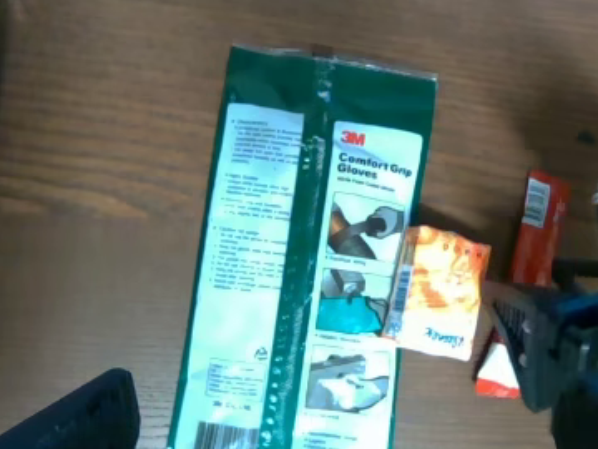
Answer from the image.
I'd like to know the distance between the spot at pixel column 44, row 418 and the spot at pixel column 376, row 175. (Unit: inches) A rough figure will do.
11
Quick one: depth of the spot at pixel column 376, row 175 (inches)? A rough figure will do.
13
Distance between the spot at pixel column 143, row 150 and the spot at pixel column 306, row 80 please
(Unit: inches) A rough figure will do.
4
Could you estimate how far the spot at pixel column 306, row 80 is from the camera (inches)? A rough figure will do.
14
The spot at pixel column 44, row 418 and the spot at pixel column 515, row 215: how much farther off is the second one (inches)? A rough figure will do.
11
